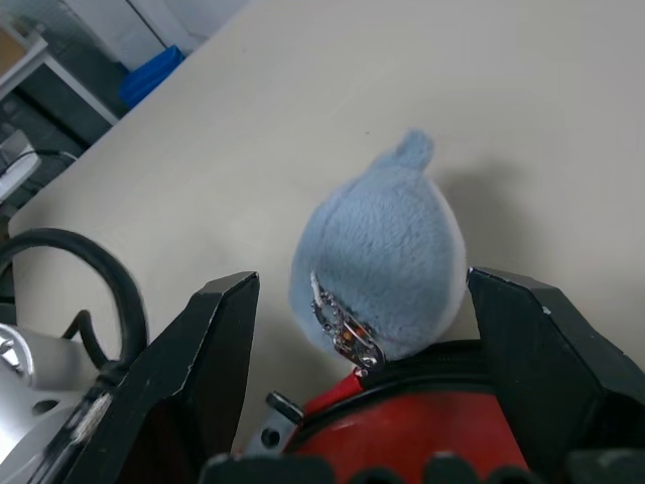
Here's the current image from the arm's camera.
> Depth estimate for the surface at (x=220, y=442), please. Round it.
0.07m
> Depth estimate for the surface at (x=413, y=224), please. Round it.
0.12m
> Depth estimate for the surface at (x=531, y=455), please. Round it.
0.07m
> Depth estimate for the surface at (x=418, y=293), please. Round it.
0.12m
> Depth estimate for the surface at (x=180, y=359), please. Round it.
0.06m
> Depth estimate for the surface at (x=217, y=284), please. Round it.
0.09m
